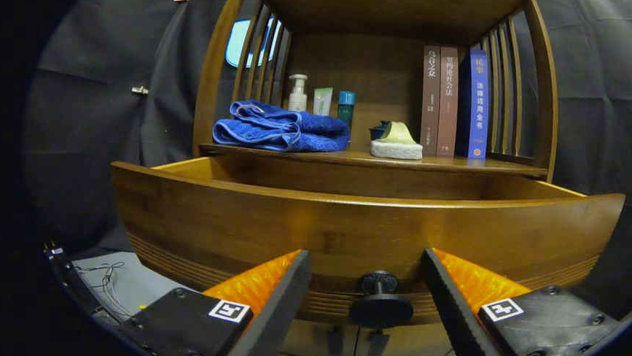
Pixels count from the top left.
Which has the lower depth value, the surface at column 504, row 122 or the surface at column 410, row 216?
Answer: surface at column 410, row 216
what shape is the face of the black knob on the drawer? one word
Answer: Round
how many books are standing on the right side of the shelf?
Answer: There are three books standing there.
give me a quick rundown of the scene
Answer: A wooden shelf unit holds a blue towel, some small toiletry containers, a light-coloured sponge-like item and some upright books, with a partly open drawer below. Two gripper fingers with orange inserts and square markers reach in from the bottom, on either side of the drawer's black knob. Dark fabric hangs in the background.
